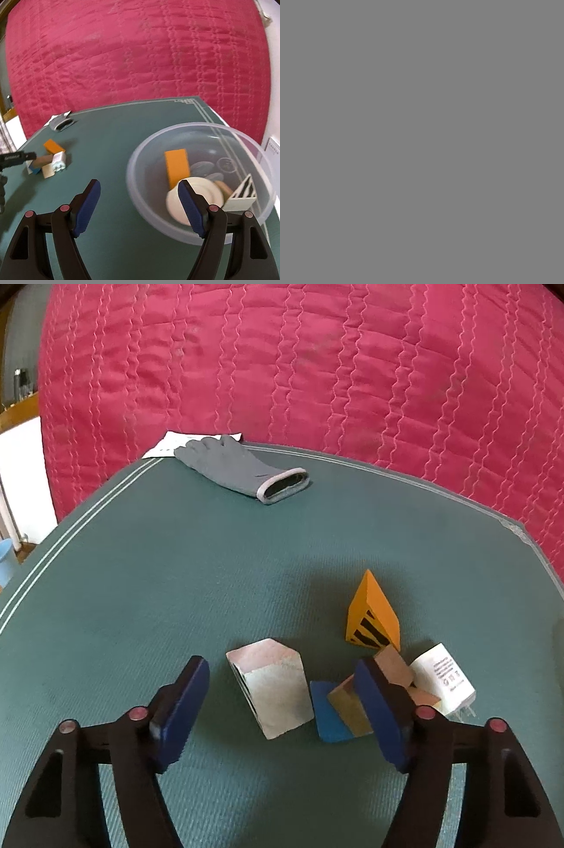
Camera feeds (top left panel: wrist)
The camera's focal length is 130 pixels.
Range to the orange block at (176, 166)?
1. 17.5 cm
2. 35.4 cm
1
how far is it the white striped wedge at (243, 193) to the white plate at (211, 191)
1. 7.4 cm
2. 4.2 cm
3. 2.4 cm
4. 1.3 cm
2
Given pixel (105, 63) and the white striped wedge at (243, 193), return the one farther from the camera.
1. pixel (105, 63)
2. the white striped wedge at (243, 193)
1
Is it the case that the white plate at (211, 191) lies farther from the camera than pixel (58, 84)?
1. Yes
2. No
2
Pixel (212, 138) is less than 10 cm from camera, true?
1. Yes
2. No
2
